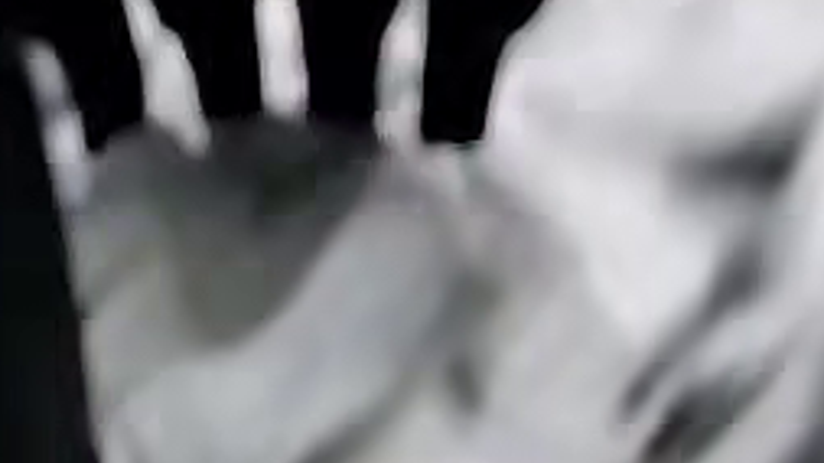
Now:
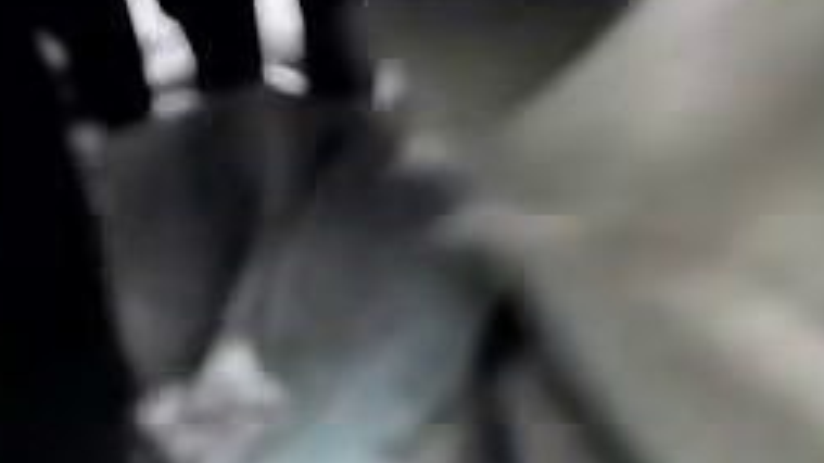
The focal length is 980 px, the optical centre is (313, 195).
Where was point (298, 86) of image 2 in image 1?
moved
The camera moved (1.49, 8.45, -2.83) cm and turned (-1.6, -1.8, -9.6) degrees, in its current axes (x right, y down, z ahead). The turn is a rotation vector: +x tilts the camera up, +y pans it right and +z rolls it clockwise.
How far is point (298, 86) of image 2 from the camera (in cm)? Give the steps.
Same point in image 1: it moved, so can't triangulate
Estimated depth ≈ 11.2 cm
